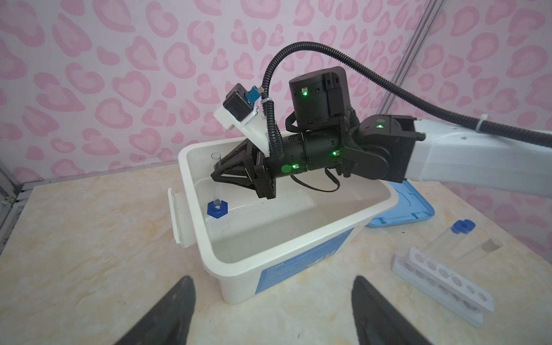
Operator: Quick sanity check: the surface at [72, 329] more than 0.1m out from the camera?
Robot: yes
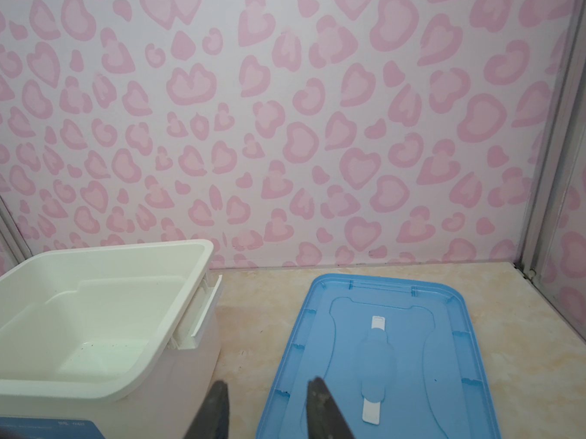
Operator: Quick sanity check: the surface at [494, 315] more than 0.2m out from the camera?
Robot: yes
